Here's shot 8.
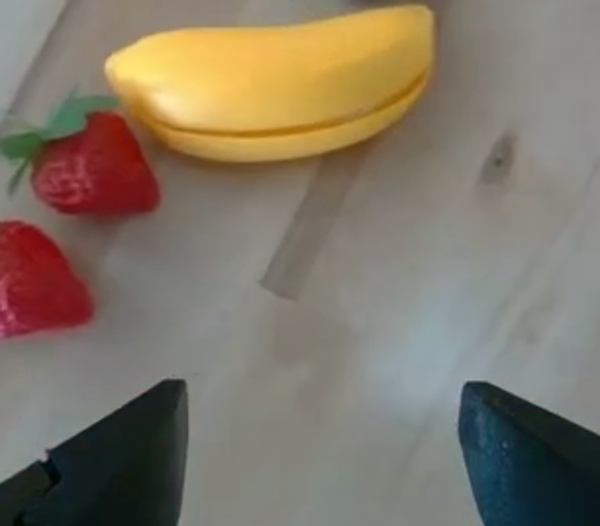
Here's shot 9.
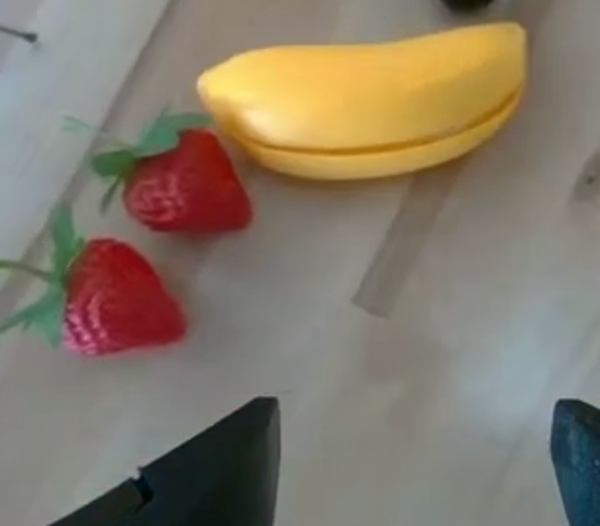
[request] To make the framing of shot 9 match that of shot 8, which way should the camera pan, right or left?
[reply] right
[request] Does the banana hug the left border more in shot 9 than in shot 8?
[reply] no
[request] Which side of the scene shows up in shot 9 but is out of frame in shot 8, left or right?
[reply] left
